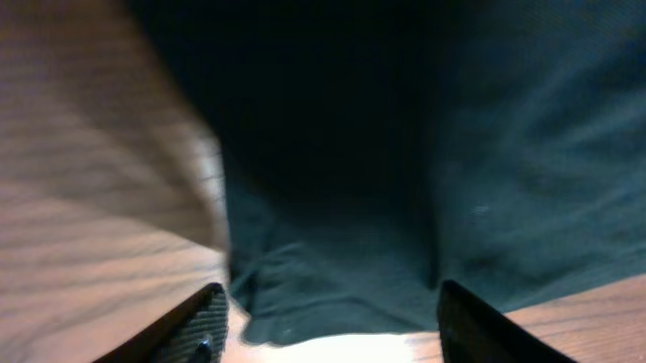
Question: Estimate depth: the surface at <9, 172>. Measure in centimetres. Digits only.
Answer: 8.3

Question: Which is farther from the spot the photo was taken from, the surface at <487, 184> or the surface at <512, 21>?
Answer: surface at <487, 184>

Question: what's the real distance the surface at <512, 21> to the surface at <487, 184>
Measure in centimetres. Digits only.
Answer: 5.1

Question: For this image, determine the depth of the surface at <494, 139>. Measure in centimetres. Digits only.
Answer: 10.2

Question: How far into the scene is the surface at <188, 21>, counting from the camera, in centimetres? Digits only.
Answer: 7.2

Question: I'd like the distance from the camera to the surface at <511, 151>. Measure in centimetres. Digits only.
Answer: 10.6

